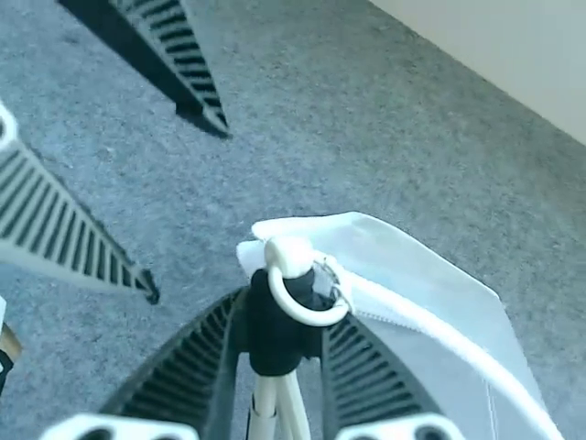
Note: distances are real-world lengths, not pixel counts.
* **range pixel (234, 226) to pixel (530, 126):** 344 millimeters
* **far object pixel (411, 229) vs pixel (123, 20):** pixel (411, 229)
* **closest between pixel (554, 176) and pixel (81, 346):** pixel (81, 346)
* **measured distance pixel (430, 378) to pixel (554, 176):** 266 millimeters
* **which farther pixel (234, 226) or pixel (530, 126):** pixel (530, 126)
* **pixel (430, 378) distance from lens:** 262 millimeters
